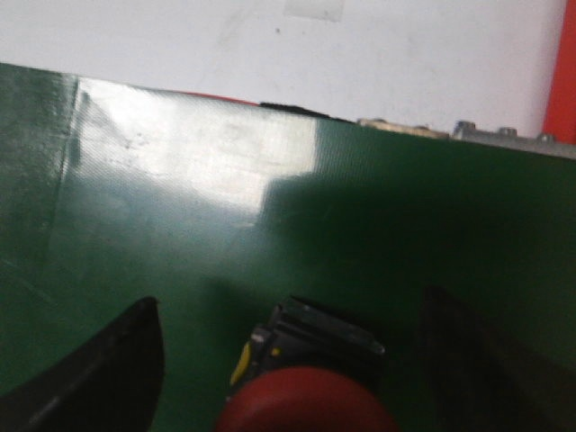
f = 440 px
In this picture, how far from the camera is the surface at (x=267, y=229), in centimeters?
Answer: roughly 16.0 cm
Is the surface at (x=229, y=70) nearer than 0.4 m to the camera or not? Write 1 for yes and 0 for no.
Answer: 1
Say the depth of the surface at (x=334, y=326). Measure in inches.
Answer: roughly 5.9 in
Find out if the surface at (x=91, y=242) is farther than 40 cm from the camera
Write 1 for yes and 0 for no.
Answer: 0
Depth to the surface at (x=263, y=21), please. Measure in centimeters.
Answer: roughly 23.6 cm
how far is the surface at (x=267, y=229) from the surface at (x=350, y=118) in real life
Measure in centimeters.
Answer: roughly 9.7 cm
